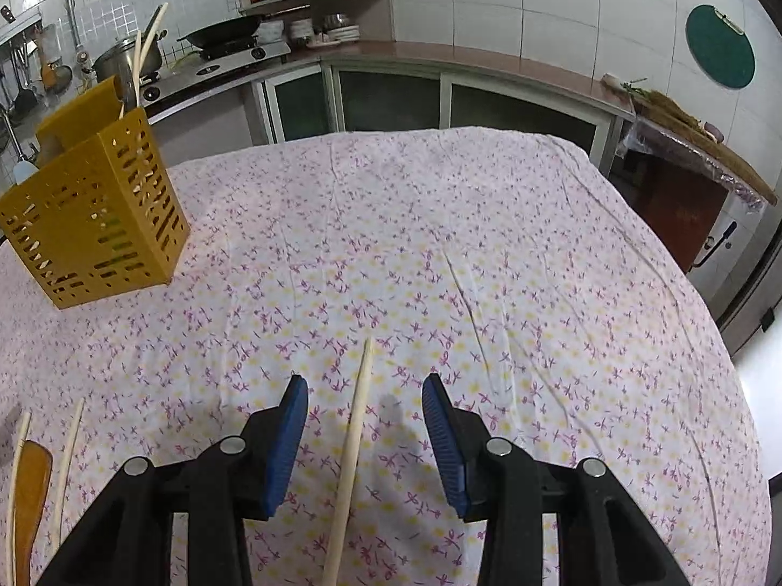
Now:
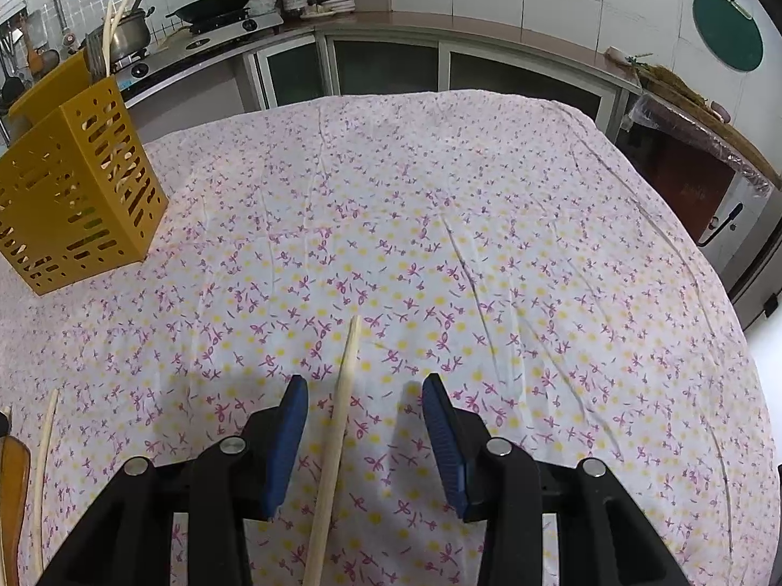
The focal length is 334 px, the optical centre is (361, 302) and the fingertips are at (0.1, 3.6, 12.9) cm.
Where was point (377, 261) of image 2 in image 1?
[387, 290]
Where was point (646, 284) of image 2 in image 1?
[627, 306]
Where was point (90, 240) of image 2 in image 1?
[117, 261]
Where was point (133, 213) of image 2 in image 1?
[160, 238]
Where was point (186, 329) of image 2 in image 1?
[216, 346]
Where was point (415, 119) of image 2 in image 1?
[420, 157]
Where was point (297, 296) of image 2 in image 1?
[317, 320]
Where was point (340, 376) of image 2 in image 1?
[357, 388]
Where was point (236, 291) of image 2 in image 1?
[261, 314]
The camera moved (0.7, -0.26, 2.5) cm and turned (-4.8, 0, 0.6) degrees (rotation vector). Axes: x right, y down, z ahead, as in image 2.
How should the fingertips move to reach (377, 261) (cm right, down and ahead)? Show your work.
Match in image 1: (387, 290)
Lens distortion: small
Without the rotation = (387, 290) rotated by (4.8, 0, -0.6) degrees = (387, 262)
Shift in x = 387 − 377 = 10 px
Pixels from centre = 387 − 361 = 26 px
Depth = (focal length × move right − pixels from centre × move ahead) ÷ shift = (334 × 0.7 − 26 × 2.5) ÷ 10 = (233.8 − 65) ÷ 10 = 168.8 ÷ 10 = 16.9 cm
Right of the camera = (x − centre x) × depth ÷ focal length = (377 − 361) × 16.9 ÷ 334 = 0.8 cm
Down from the camera = (y − centre y) × depth ÷ focal length = (261 − 302) × 16.9 ÷ 334 = -2.1 cm
Offset = (right, down, depth) − fingertips = (0.8, -2.1, 16.9) − (0.1, 3.6, 12.9) = (0.7, -5.7, 4.0) cm
Would closing now pinch that exact spot? no
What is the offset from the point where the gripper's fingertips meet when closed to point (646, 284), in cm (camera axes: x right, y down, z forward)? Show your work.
Match in image 1: (627, 306)
Lens distortion: too large to triangulate
Depth ≈ 14.8 cm
Right of the camera ≈ 17.4 cm
Down from the camera ≈ -1.1 cm
Offset = (right, down, depth) − fingertips = (17.4, -1.1, 14.8) − (0.1, 3.6, 12.9) = (17.3, -4.7, 1.9) cm
Would closing now pinch that exact spot? no
